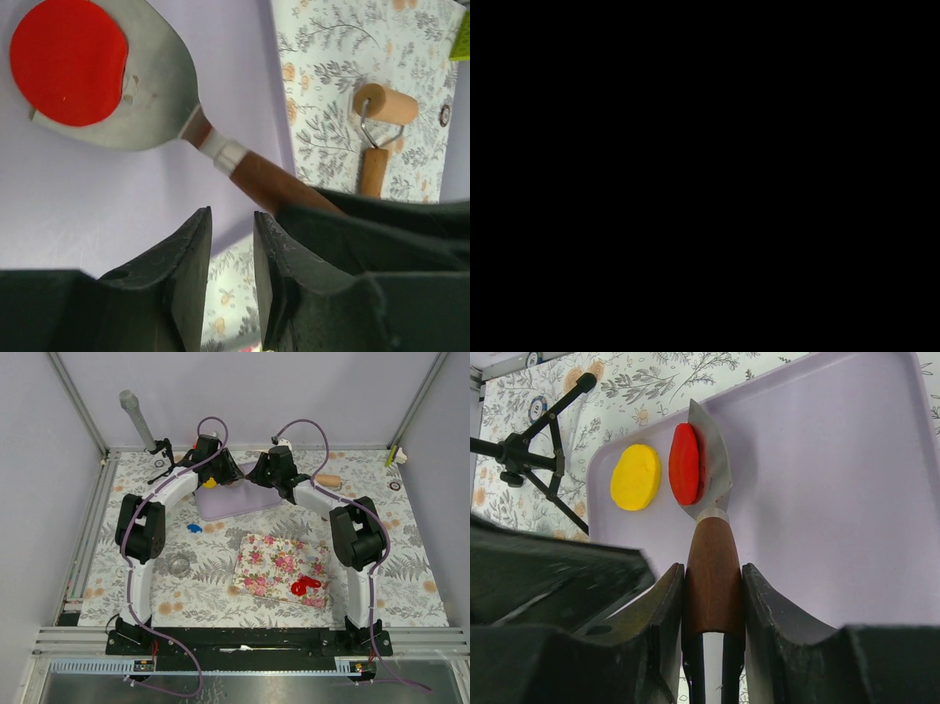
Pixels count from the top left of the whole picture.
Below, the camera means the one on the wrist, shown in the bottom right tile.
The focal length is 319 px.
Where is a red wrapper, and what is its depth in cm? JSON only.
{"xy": [684, 463], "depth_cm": 23.8}
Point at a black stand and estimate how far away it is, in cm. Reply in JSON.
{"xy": [518, 454], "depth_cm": 32.4}
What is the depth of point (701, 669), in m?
0.101
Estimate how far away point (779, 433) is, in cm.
24.4
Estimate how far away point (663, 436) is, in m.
0.303
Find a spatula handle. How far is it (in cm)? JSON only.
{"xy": [712, 572], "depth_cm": 12.8}
